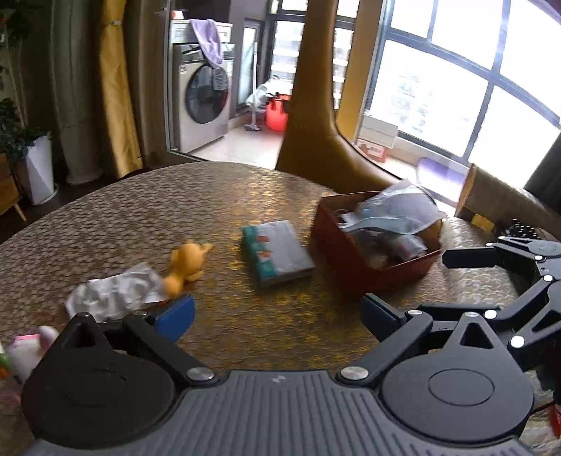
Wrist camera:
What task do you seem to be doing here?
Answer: I seem to be tidying up a table by putting scattered items into a reddish-brown box.
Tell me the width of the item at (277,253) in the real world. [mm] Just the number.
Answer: 90
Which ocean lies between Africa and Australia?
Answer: The Indian Ocean lies between Africa and Australia.
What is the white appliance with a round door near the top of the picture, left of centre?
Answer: A front-loading washing machine
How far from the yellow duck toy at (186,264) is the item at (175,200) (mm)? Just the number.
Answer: 212
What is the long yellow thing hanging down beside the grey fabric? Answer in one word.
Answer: Curtain
